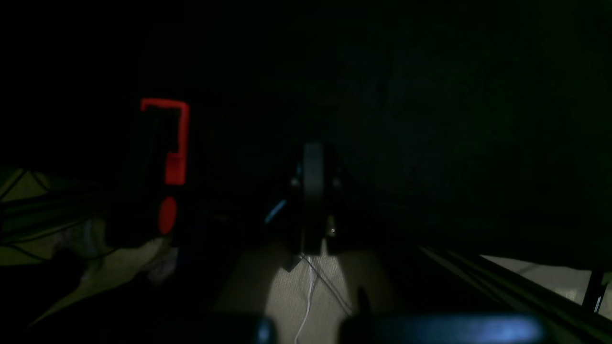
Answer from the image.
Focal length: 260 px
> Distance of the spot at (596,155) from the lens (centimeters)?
Approximately 19.6 centimeters.
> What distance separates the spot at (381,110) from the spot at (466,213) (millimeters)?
Best guess: 100 millimeters.
